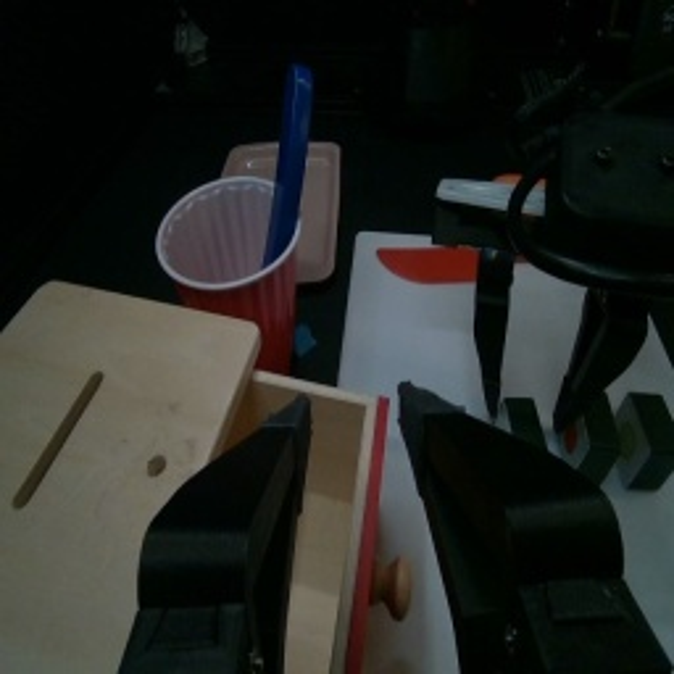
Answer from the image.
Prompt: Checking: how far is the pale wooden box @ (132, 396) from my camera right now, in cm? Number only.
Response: 19.3

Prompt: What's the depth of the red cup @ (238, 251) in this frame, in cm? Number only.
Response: 31.9

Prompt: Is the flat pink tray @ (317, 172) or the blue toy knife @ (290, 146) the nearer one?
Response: blue toy knife

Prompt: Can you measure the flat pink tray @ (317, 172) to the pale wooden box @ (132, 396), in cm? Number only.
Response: 34.9

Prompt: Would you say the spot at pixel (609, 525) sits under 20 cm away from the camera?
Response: yes

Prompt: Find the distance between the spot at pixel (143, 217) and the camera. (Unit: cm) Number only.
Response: 45.8

